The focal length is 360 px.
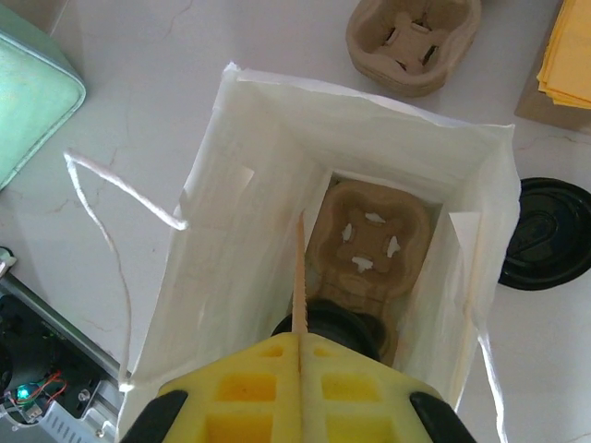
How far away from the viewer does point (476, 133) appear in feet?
0.439

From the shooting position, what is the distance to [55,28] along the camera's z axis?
1.710 ft

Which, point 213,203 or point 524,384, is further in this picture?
point 524,384

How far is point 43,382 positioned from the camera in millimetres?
464

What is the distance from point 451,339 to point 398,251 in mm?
216

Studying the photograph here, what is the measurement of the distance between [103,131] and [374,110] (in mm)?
453

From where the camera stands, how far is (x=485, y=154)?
0.149m

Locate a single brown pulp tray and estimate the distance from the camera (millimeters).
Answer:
[374, 240], 384 millimeters

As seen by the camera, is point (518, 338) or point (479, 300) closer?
point (479, 300)

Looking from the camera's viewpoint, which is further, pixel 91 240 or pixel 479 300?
pixel 91 240

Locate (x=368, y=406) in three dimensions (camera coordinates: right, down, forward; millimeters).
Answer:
(13, 31, 60)

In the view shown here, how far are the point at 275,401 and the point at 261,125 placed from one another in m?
0.149

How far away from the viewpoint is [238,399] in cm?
7.0

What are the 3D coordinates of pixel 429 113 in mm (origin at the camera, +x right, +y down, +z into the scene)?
(52, -41, 137)

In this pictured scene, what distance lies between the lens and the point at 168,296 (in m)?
0.162

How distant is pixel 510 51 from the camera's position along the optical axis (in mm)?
363

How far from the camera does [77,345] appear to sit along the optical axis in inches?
18.68

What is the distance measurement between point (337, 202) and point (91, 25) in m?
0.441
